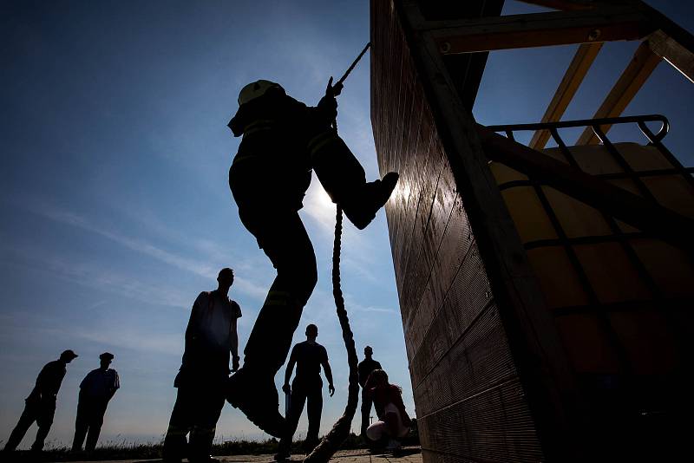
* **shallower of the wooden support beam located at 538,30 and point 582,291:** point 582,291
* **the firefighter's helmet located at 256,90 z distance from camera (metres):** 2.03
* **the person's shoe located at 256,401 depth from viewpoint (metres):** 1.50
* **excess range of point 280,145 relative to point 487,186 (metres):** 0.65
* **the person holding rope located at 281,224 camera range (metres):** 1.72
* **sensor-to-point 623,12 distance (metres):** 1.86
